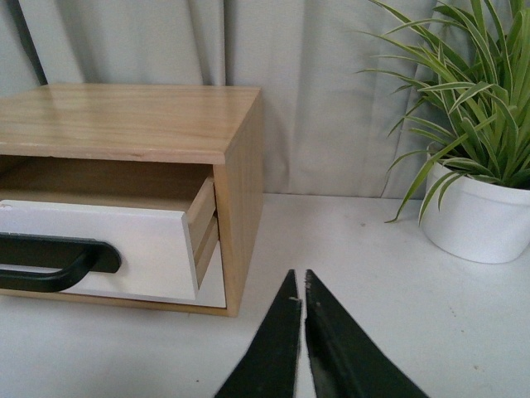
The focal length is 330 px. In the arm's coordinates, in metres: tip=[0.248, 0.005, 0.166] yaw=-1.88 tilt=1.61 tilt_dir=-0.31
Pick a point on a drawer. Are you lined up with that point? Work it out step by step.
Drawer: pixel (125, 248)
Spot straight below the gripper: below the image
Offset right in the image ≈ -0.112 m
Offset up in the image ≈ 0.117 m
Image right, in the arm's axes = (cos(yaw), sin(yaw)) = (cos(-1.88), sin(-1.88)) = (-0.304, -0.953)
Image up, in the arm's axes = (-sin(yaw), cos(yaw)) = (0.953, -0.304)
Move = offset right × image right + offset up × image up = -0.112 × (-0.304, -0.953) + 0.117 × (0.953, -0.304) = (0.146, 0.071) m
New position = tip + move = (0.248, 0.005) + (0.146, 0.071) = (0.394, 0.076) m
Length of the move = √(0.146² + 0.071²) = 0.162 m
Lined up (within 0.02 m)? 0.162 ≥ 0.02, so no
